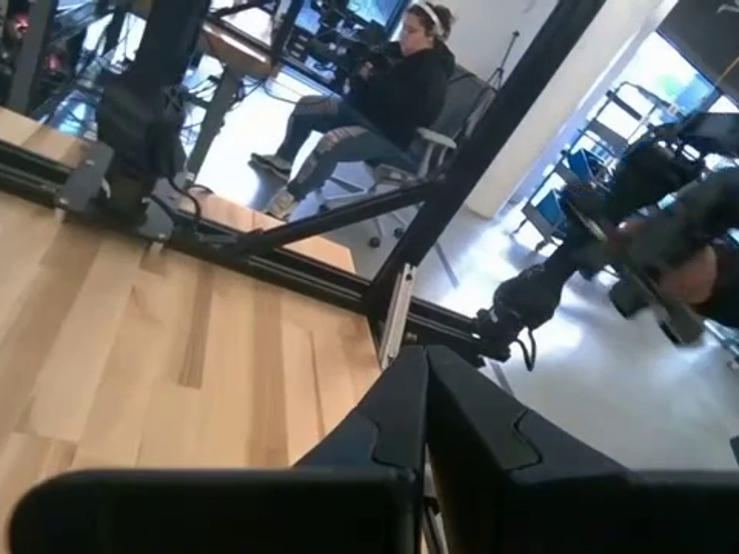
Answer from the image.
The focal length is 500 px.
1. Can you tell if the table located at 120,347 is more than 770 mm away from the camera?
No.
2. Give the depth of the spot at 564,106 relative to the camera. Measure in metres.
4.255 m.
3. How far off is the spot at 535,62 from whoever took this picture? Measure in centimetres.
57.0 cm.
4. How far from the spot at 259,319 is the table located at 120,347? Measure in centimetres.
17.4 cm.
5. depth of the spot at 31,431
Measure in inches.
14.8 in.
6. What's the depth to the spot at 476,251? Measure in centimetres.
393.9 cm.
